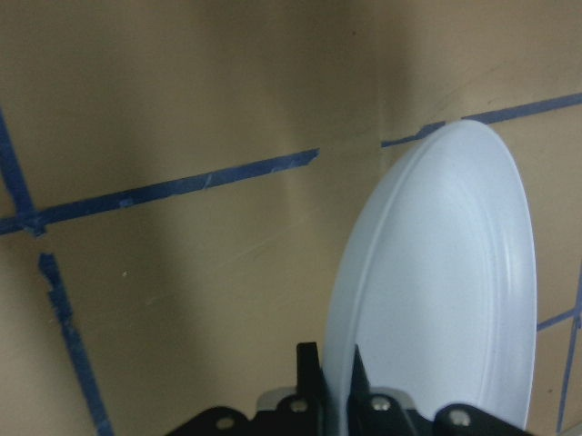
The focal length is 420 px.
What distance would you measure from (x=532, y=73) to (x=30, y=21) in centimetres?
36.5

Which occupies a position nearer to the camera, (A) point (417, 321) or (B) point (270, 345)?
(A) point (417, 321)

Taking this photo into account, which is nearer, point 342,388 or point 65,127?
point 342,388

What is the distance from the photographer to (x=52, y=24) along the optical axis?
0.224m

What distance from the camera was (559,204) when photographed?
0.416 metres

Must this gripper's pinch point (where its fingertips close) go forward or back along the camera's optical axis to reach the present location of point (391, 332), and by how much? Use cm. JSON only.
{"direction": "forward", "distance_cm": 3.8}

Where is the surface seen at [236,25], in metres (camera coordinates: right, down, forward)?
(-0.034, -0.118, 0.257)

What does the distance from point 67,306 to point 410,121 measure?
0.272 metres

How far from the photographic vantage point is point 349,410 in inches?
4.63

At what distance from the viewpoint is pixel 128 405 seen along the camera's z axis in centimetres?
30.4

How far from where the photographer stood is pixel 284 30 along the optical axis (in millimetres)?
267

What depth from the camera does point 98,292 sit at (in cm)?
27.3

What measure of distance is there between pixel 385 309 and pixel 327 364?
6.5cm

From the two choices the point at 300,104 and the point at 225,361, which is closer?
the point at 300,104

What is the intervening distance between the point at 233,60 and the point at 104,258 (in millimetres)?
149

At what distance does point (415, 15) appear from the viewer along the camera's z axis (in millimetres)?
298

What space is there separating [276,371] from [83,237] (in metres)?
0.184

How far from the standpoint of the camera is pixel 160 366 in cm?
30.5

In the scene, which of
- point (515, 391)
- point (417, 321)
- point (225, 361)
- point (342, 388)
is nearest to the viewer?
point (342, 388)

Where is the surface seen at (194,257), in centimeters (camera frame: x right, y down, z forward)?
(-6.8, 2.6, 29.0)

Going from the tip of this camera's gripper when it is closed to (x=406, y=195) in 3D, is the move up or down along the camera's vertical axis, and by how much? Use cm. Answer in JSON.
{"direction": "up", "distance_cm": 6.8}

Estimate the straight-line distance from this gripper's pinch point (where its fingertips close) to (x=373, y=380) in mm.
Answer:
46

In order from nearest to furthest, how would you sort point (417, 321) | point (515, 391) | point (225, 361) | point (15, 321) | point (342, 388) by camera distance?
1. point (342, 388)
2. point (417, 321)
3. point (515, 391)
4. point (15, 321)
5. point (225, 361)

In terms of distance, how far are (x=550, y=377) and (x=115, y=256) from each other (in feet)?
1.659

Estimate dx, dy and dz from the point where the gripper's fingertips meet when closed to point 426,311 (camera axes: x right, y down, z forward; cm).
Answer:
(5.6, -1.1, 5.5)

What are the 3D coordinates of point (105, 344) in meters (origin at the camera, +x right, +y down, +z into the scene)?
(-0.127, 0.085, 0.285)

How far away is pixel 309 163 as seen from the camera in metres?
0.300
